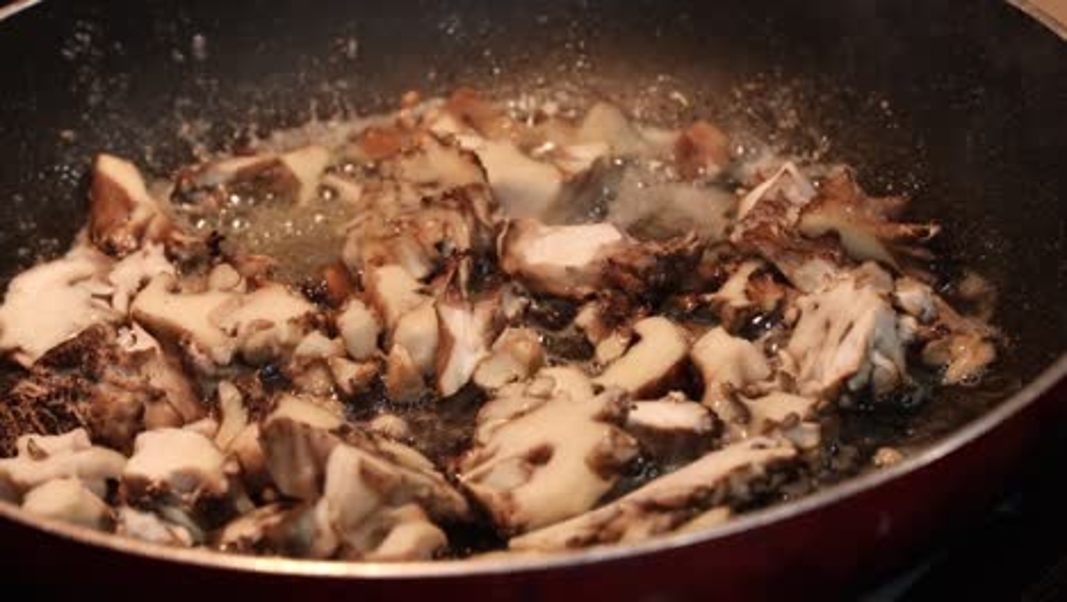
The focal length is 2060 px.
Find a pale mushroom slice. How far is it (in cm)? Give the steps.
Location: (666, 500)
Opposite edges: (509, 548), (794, 450)
Size in pixels = √((794 - 509)² + (548 - 450)²) = 301 px
True size ≈ 6.3 cm
Distance = focal length · true size / size in pixels = 2060 · 6.3 / 301 = 43.1 cm
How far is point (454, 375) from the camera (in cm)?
48.6
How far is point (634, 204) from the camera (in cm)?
55.8
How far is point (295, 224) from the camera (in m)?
0.555
